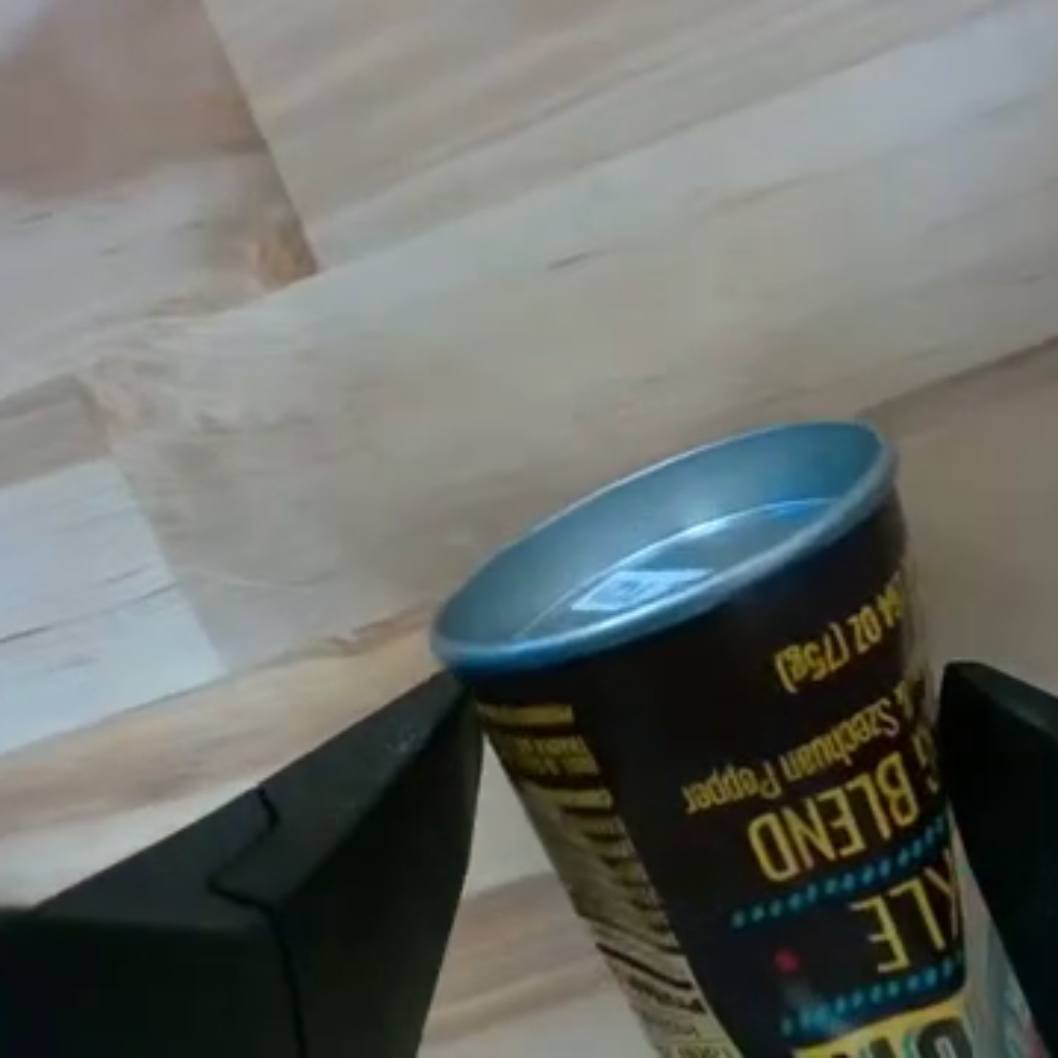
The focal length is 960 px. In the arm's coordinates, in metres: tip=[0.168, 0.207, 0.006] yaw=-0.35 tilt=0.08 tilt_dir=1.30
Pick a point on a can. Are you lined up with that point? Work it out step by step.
Can: pixel (682, 649)
Where the gripper would land: (715, 702)
Offset right in the image: about -0.005 m
Offset up in the image: about 0.017 m
Image right, in the arm's axes = (cos(yaw), sin(yaw)) = (cos(-0.35), sin(-0.35)) = (0.939, -0.343)
Image up, in the arm's axes = (-sin(yaw), cos(yaw)) = (0.343, 0.939)
Move = offset right * image right + offset up * image up = -0.005 * (0.939, -0.343) + 0.017 * (0.343, 0.939) = (0.001, 0.018) m
Goal = tip + move = (0.168, 0.207) + (0.001, 0.018) = (0.169, 0.225) m
Distance to move = sqrt(0.001^2 + 0.018^2) = 0.018 m
Lined up (within 0.02 m)? 0.018 < 0.02, so yes
